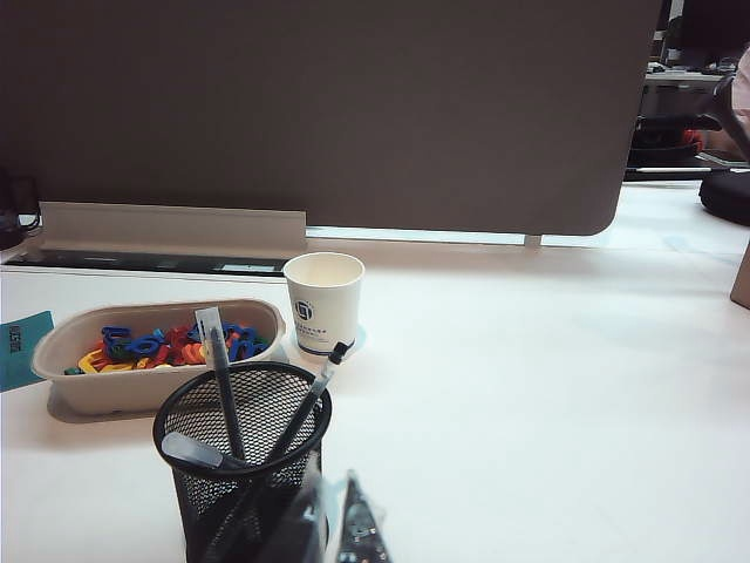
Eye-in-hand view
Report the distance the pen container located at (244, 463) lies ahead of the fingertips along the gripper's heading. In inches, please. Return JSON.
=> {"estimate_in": 4.7}
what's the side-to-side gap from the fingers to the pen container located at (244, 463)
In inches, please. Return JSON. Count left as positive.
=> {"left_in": 2.5}
